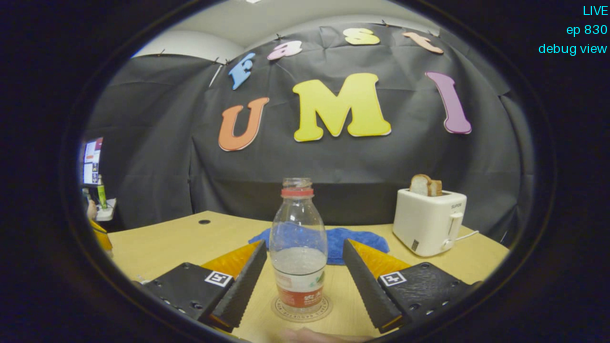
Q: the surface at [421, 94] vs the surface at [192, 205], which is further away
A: Probably the surface at [192, 205].
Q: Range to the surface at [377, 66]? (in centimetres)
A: The camera is 44.9cm from the surface at [377, 66].
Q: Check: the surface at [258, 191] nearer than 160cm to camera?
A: yes
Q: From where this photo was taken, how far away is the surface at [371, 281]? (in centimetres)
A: Around 6.5cm.
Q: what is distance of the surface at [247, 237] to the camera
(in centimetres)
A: The depth is 44.5cm.
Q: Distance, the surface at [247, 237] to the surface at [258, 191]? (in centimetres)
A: Approximately 26.8cm.
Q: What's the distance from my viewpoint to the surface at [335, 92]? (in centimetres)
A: Roughly 52.8cm.
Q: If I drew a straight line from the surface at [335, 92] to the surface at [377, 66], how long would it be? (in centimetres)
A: Looks like 25.9cm.
